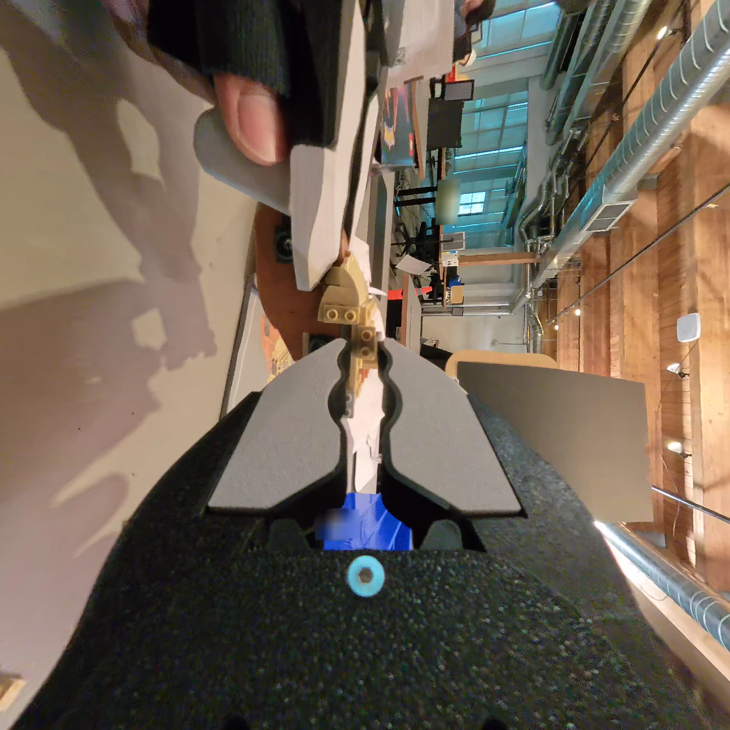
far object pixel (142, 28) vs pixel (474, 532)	pixel (142, 28)
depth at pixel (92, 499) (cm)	13.9
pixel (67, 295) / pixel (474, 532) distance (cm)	17.2
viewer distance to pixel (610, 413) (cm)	62.9
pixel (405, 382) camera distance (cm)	10.0
